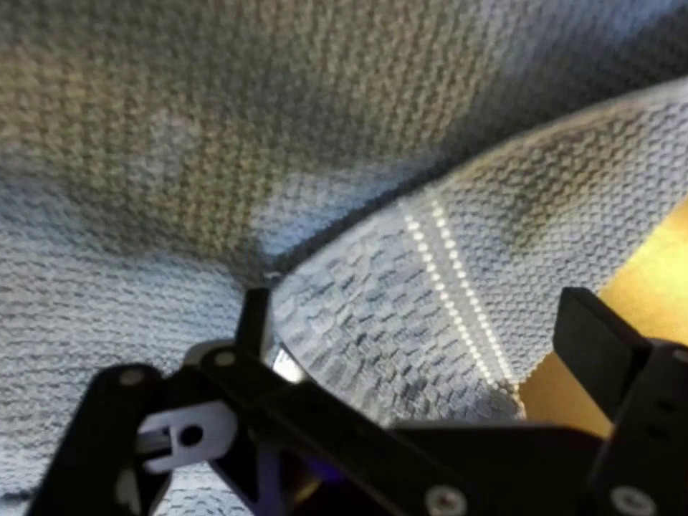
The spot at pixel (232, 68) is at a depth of 0.125 m.
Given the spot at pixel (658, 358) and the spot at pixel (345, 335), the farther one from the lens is the spot at pixel (345, 335).
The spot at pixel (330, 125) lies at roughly 0.141 m from the camera.
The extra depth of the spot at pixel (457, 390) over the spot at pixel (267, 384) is 0.126 m.
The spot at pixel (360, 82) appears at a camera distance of 0.137 m.
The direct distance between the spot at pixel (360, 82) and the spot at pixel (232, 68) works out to 0.033 m.
